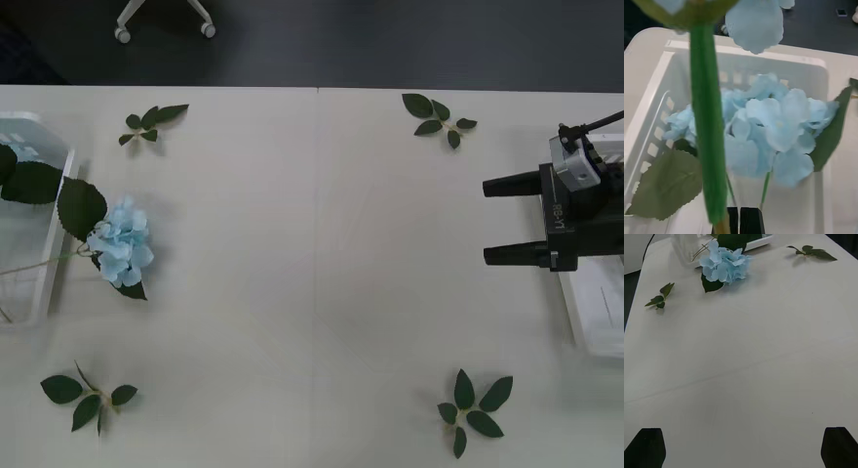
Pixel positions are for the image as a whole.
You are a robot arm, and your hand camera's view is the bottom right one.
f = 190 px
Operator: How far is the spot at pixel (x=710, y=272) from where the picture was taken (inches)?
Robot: 21.0 inches, roughly.
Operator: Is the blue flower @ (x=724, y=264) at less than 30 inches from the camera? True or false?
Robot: True
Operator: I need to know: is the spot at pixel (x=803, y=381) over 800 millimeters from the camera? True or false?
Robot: False
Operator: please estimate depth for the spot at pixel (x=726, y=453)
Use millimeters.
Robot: 327 millimeters.
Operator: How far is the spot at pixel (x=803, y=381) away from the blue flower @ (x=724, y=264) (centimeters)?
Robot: 37.5 centimeters
